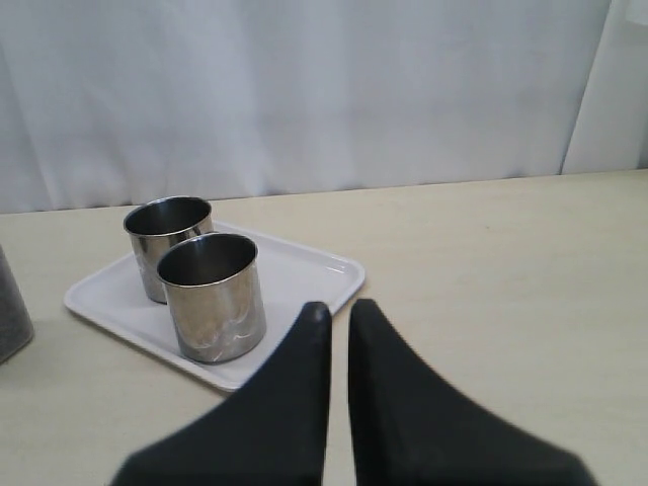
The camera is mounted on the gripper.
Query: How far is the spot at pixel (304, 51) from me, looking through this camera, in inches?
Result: Approximately 24.3 inches.
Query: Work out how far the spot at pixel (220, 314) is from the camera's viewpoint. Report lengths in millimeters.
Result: That's 392 millimeters.
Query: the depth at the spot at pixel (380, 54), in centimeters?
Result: Its depth is about 61.8 centimeters.
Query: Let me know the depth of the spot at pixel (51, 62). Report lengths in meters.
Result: 0.625 meters or so.
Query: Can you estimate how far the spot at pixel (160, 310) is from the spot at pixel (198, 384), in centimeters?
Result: They're about 11.5 centimeters apart.
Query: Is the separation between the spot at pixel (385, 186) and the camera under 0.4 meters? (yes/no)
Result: no
